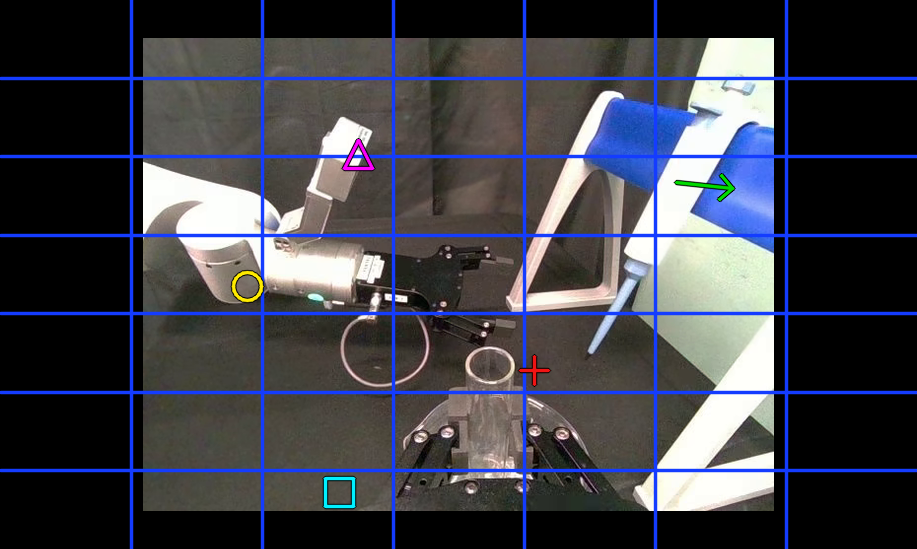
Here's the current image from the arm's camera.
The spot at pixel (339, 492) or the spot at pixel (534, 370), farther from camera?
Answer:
The spot at pixel (534, 370)
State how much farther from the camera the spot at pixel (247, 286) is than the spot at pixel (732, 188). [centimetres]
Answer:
Approximately 8.4cm
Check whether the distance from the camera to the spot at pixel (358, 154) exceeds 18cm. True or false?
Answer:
True
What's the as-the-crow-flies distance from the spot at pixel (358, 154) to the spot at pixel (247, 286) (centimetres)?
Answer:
Approximately 18.4cm
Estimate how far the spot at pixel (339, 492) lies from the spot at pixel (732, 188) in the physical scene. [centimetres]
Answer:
Approximately 36.6cm
